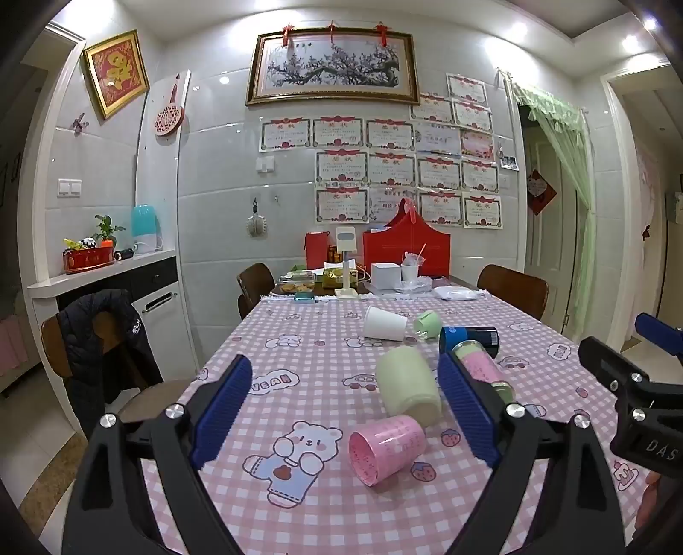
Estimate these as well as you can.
What's the camera's distance to the white cup @ [384, 323] (centimetres)? Answer: 55 centimeters.
Which is more close to camera, the small green cup @ [427, 325] or the surface at [262, 240]? Answer: The small green cup @ [427, 325].
From where this photo was taken, how far away is the dark blue cup @ [483, 336] (centimetres)? Answer: 43 centimeters.
